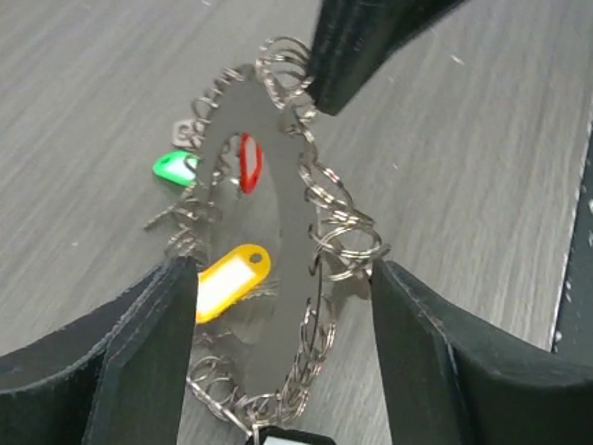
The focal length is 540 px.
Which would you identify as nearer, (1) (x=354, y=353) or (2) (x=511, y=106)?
(1) (x=354, y=353)

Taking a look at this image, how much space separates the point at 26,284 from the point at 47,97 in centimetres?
13.6

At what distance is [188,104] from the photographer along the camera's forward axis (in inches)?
13.69

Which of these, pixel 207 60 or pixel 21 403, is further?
pixel 207 60

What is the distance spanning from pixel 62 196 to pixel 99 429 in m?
0.261

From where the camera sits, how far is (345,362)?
260mm

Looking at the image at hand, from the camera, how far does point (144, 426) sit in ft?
0.317

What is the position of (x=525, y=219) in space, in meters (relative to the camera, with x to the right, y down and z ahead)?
(0.131, -0.002, 0.306)

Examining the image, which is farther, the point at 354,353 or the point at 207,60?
the point at 207,60

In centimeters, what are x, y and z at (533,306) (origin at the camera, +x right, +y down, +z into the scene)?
(12.2, 4.3, 27.8)

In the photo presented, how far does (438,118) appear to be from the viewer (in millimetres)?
347

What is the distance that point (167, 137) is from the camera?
33.3 cm

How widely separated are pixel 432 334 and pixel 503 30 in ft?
1.211

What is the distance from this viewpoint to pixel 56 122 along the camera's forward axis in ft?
1.108

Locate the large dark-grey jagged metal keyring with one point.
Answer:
(270, 232)

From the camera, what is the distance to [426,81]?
36.4 centimetres

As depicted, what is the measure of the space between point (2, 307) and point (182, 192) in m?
0.110

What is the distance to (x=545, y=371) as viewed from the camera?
0.225ft
